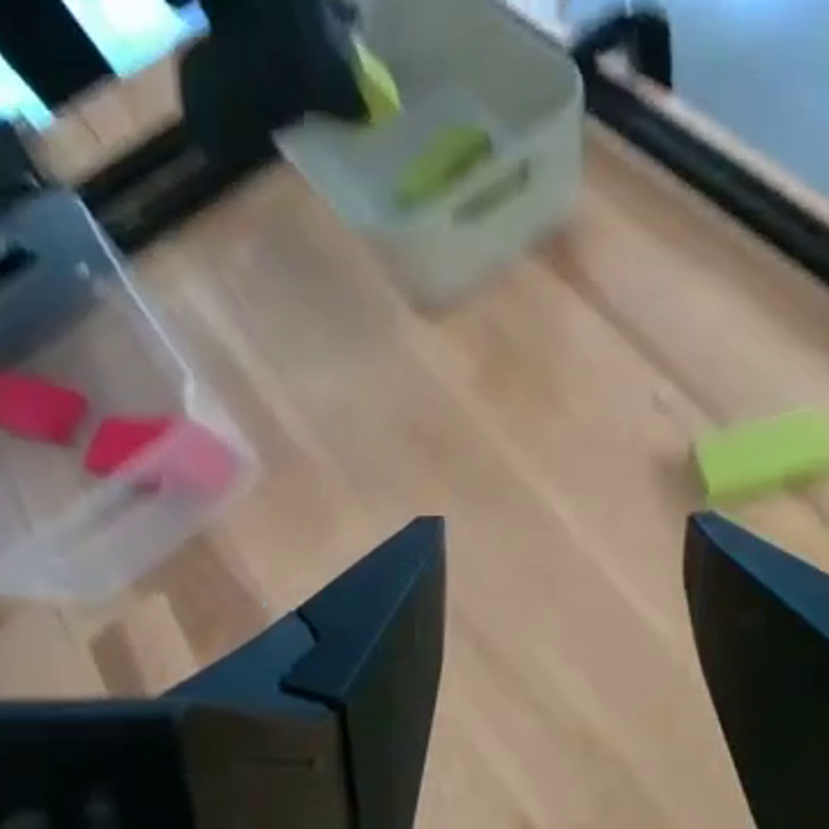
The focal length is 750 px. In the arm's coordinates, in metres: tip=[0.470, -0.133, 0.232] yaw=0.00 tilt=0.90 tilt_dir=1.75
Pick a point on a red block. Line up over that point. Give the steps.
Red block: at (31, 406)
Going straight down, the gripper lands at: (650, 739)
Error right in the image ≈ -0.334 m
Error up in the image ≈ 0.179 m
Image right, in the arm's axes = (cos(yaw), sin(yaw)) = (cos(0.00), sin(0.00)) = (1.000, 0.000)
Image up, in the arm's axes = (-sin(yaw), cos(yaw)) = (0.000, 1.000)
Move = error right * image right + error up * image up = -0.334 * (1.000, 0.000) + 0.179 * (0.000, 1.000) = (-0.334, 0.179) m
New position = tip + move = (0.470, -0.133) + (-0.334, 0.179) = (0.136, 0.046) m
Distance to move = sqrt((-0.334)^2 + 0.179^2) = 0.379 m
Lined up already (within 0.02 m)? 0.379 >= 0.02, so no
